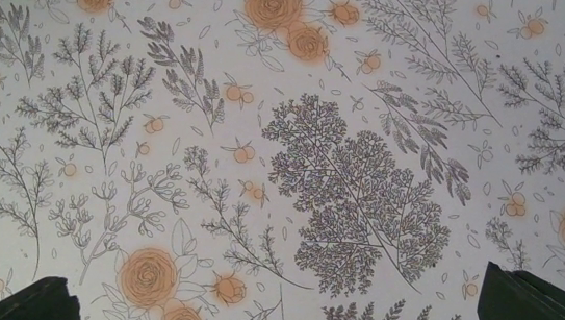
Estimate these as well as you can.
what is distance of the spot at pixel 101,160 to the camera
12.6 inches
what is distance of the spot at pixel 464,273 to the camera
12.0 inches
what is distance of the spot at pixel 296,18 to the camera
13.5 inches
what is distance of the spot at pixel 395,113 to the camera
12.9 inches
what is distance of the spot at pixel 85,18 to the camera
13.5 inches
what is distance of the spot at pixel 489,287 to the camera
3.9 inches
